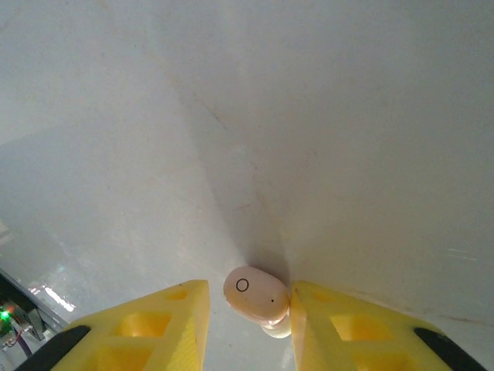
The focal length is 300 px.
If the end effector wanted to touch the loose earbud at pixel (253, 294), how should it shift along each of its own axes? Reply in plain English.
1 millimetre to the right, 1 millimetre up and 1 millimetre back to reach the loose earbud at pixel (253, 294).
